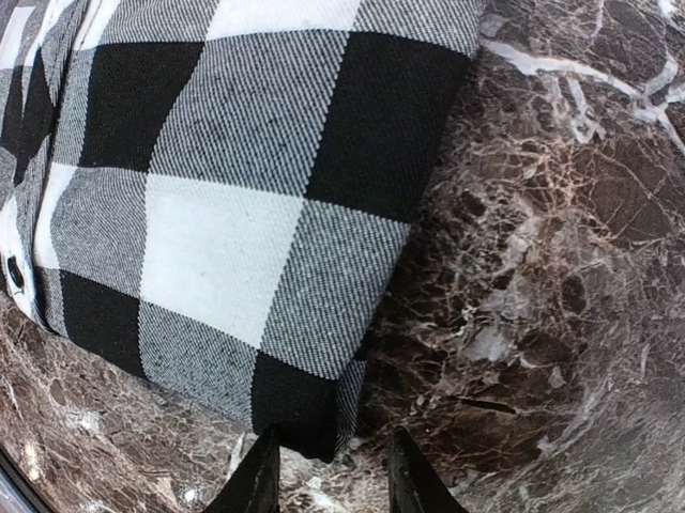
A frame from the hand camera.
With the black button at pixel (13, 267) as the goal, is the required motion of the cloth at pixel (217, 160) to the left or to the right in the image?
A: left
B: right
A
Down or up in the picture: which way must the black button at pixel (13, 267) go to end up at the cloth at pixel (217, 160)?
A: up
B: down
A
